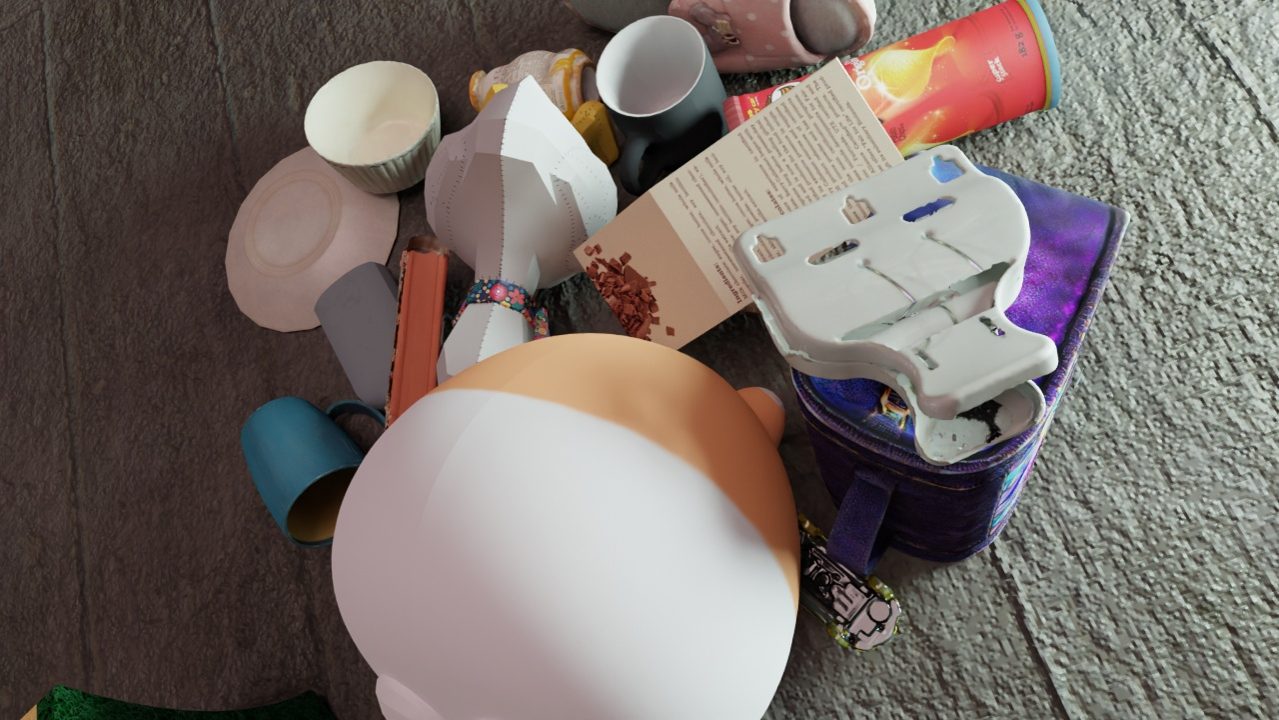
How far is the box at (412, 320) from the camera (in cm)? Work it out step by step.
Endpoints: (415, 236), (396, 420)
Physical size: about 14.2 cm
Size in pixels = sqrt((415 - 396)^2 + (420 - 236)^2) = 185 px
Focal length: about 920 px
Distance from the camera = focal length * physical size / size in pixels = 920 * 14.2 / 185 = 70.6 cm
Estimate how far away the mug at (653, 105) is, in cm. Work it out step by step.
Endpoints: (642, 19), (677, 168)
Physical size: about 11.7 cm
Size in pixels = sqrt((677 - 642)^2 + (168 - 19)^2) = 153 px
Distance from the camera = focal length * physical size / size in pixels = 920 * 11.7 / 153 = 70.4 cm
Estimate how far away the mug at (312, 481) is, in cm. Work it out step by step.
Endpoints: (304, 399), (304, 546)
Physical size: about 11.8 cm
Size in pixels = 546 - 399 = 147 px
Distance from the camera = focal length * physical size / size in pixels = 920 * 11.8 / 147 = 73.9 cm
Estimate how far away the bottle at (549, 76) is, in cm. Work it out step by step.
Endpoints: (468, 89), (586, 96)
Physical size: about 9.9 cm
Size in pixels = sqrt((586 - 468)^2 + (96 - 89)^2) = 118 px
Distance from the camera = focal length * physical size / size in pixels = 920 * 9.9 / 118 = 77.2 cm
